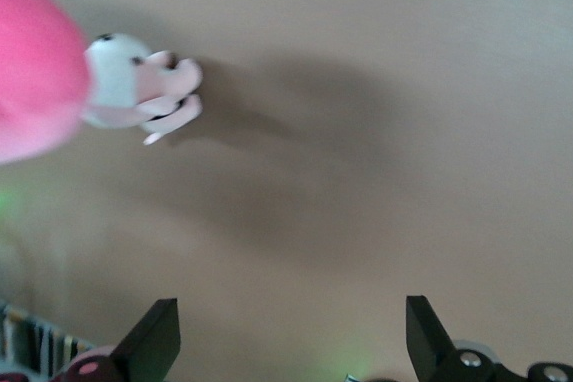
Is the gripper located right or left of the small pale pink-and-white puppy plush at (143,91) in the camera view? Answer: Right
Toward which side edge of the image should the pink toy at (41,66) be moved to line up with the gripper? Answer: Right
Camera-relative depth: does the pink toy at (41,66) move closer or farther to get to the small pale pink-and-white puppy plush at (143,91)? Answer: Farther
